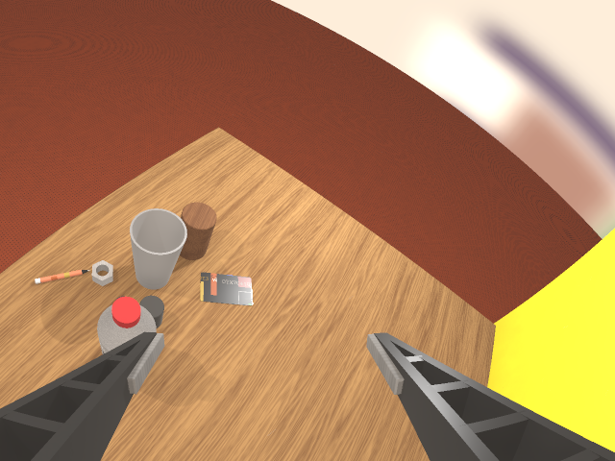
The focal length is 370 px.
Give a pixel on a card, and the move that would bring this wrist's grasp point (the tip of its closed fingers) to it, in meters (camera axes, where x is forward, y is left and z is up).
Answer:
[226, 289], offset (0.453, 0.116, -0.057)

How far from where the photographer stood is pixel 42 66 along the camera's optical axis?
1.74 m

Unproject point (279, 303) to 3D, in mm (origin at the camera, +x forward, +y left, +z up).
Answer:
(598, 46, -122)

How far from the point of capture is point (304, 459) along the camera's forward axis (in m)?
0.45

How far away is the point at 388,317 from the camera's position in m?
0.68

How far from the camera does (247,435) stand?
0.44m

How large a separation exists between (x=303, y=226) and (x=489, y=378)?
1.709ft

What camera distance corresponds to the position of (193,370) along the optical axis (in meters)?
0.47

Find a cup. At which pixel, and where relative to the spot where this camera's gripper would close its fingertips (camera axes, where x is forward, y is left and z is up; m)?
(156,238), offset (0.394, 0.211, 0.026)

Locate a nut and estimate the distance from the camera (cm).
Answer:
[102, 267], 49.2 cm

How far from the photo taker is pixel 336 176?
6.977 ft

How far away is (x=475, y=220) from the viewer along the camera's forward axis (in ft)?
8.28

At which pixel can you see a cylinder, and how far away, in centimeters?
(154,307), 45.7 centimeters

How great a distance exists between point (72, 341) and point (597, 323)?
818mm

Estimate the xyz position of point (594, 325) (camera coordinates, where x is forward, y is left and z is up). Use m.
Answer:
(0.479, -0.495, -0.158)

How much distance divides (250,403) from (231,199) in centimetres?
39.1

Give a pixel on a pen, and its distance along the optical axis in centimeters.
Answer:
[61,276], 45.2 centimeters

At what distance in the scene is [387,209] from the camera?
6.965 ft

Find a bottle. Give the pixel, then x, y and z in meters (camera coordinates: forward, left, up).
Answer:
(123, 323), at (0.316, 0.177, -0.091)
